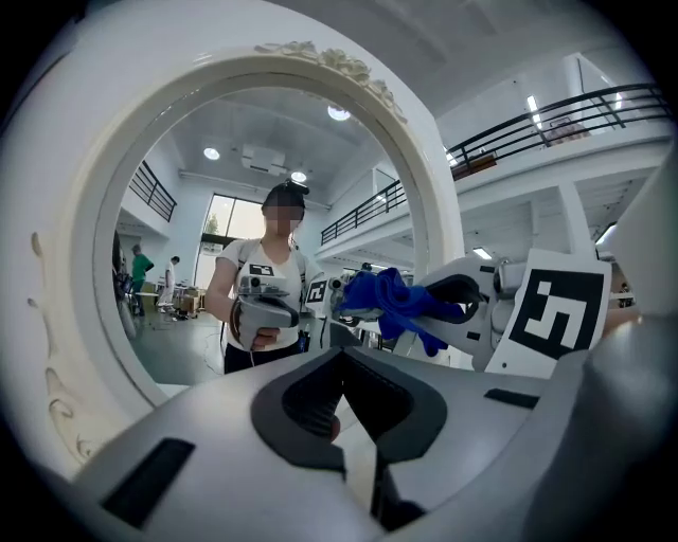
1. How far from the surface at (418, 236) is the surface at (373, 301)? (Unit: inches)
7.0 in
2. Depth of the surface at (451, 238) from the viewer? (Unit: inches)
10.3 in
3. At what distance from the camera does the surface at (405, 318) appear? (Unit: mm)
159 mm
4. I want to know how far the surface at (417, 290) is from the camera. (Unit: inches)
6.4 in
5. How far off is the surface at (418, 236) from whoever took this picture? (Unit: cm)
29.0 cm
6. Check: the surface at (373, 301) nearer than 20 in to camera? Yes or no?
Yes
